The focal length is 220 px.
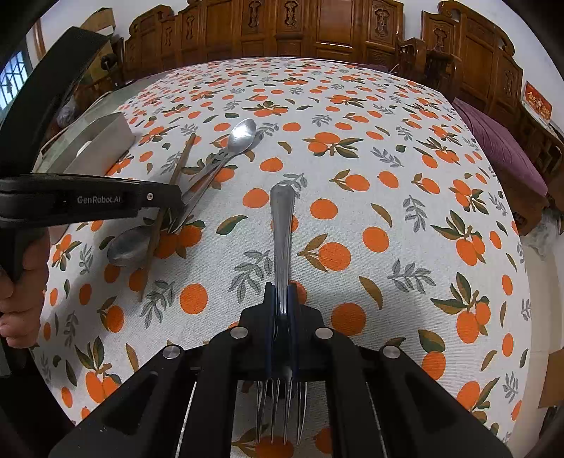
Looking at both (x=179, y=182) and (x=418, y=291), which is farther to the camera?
(x=179, y=182)

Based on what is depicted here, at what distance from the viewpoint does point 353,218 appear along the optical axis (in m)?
0.158

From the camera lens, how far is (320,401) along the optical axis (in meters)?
0.095

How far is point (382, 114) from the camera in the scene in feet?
0.829

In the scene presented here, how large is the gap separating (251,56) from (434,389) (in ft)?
4.740

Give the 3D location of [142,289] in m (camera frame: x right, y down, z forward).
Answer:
(-0.103, 0.039, 0.135)

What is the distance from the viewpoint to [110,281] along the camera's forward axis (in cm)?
13.8

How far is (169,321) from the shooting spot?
12.3 cm

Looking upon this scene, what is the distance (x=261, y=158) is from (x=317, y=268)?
12.3 centimetres

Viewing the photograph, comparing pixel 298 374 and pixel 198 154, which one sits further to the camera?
pixel 198 154

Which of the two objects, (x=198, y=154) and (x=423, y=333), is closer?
(x=423, y=333)

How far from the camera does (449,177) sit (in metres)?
0.182

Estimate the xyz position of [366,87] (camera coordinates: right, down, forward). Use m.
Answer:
(0.163, -0.287, 0.317)

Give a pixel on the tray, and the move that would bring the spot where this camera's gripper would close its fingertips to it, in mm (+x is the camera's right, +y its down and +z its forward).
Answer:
(105, 140), offset (-238, -168, 70)

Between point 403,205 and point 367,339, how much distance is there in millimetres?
114

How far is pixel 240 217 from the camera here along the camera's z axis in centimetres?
16.4

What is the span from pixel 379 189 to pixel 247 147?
0.134 meters

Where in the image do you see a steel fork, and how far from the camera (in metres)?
(282, 229), 0.156 metres

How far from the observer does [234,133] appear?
19.6 cm
